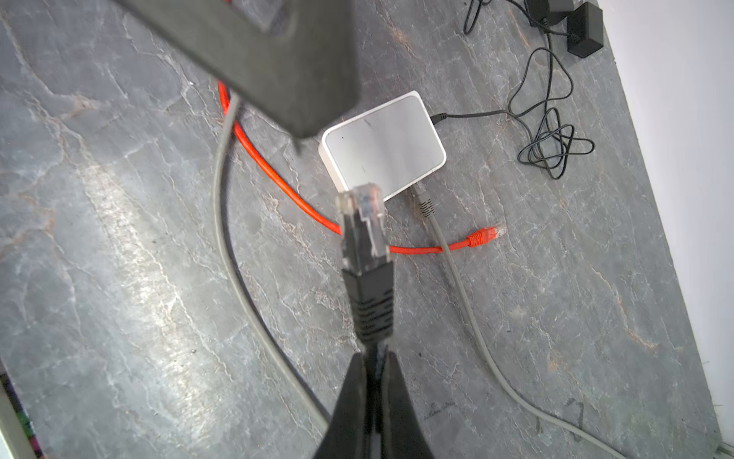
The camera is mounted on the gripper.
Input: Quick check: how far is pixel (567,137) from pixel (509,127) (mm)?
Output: About 102 mm
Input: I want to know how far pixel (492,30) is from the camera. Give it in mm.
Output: About 306 mm
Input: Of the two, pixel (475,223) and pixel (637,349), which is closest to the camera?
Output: Pixel (475,223)
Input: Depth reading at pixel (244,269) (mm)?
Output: About 197 mm
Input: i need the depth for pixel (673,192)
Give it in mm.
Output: About 396 mm
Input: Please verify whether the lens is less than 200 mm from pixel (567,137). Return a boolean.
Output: False
